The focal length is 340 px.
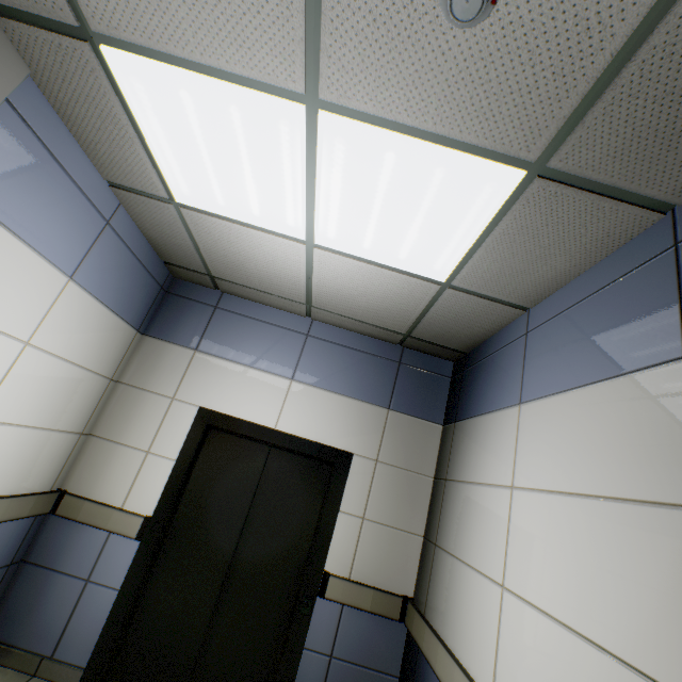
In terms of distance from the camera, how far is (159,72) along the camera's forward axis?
1529mm

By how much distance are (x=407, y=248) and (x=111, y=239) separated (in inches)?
88.0

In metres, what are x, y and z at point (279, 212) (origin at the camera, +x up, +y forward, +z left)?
(0.82, 2.17, 0.39)

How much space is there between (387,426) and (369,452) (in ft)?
0.98

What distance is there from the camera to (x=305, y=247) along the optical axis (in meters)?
2.45

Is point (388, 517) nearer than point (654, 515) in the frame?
No

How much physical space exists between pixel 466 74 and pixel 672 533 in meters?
1.67

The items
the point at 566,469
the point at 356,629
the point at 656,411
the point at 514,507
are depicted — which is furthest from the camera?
the point at 356,629

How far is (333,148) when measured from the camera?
1635mm

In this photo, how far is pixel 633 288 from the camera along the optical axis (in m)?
1.53

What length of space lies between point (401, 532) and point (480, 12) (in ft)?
10.9

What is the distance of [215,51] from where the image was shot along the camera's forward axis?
1.38 meters

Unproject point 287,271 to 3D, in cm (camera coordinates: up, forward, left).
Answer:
(58, 283, 45)

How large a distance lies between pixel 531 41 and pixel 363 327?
252 centimetres

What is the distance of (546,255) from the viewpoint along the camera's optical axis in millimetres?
1872

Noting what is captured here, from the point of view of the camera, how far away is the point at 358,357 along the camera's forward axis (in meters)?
3.52

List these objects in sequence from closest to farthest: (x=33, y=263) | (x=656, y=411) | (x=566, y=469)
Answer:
1. (x=656, y=411)
2. (x=566, y=469)
3. (x=33, y=263)

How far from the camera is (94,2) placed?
4.38 ft

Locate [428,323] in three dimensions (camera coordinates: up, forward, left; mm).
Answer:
(153, 2967, -765)

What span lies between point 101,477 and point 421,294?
3.09 metres

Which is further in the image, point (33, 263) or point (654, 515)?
point (33, 263)

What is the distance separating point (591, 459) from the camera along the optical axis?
4.83ft

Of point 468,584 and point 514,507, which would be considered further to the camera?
point 468,584
